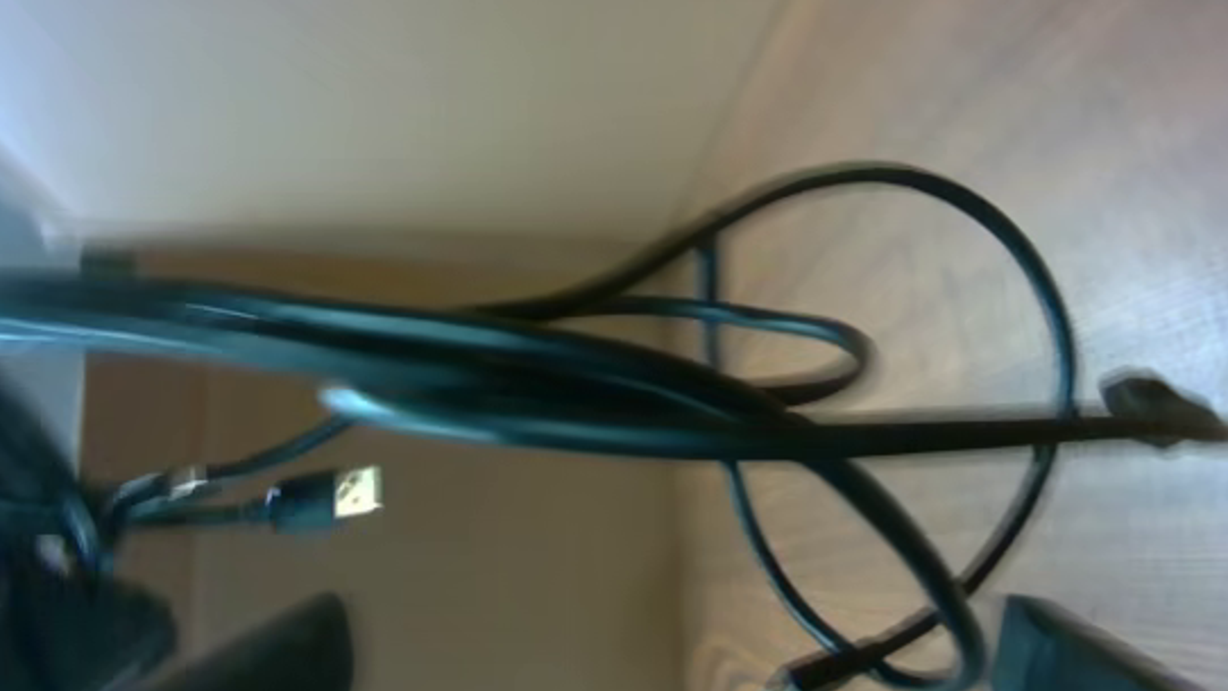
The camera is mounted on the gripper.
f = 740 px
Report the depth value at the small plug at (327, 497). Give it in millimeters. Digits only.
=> 202
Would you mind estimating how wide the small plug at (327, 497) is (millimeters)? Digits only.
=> 16
